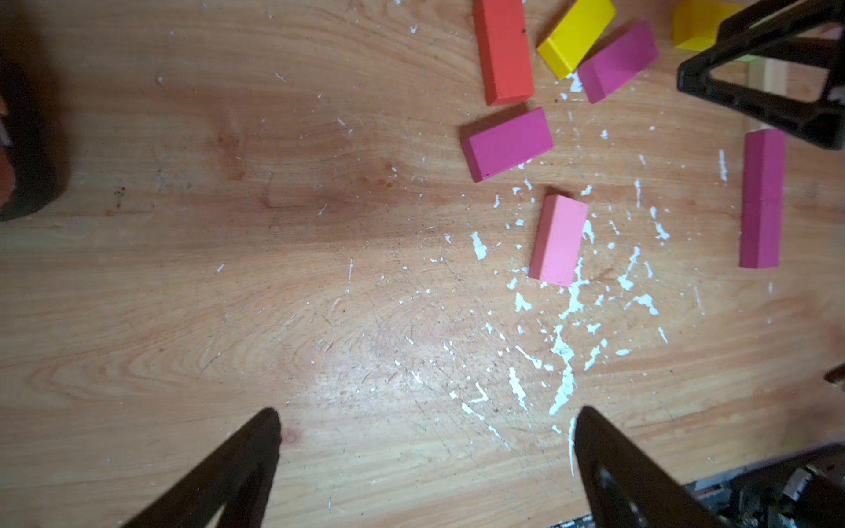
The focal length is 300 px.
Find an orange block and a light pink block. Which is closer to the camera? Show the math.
Orange block: at (508, 35), depth ≈ 19.4 cm
Light pink block: at (556, 244), depth ≈ 21.6 cm
Depths: 19.4 < 21.6
Answer: orange block
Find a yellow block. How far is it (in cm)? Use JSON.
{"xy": [576, 34], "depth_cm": 20.6}
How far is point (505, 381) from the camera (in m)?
0.230
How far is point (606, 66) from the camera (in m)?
0.215
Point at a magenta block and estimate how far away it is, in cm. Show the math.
Location: (515, 141)
Opposite edges: (467, 162), (548, 128)
Span in pixels = √((548 − 467)² + (162 − 128)²) = 88 px
Physical span ≈ 6.2 cm
Distance = focal length × physical span / span in pixels = 300 × 6.2 / 88 = 21.1 cm
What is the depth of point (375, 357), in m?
0.202
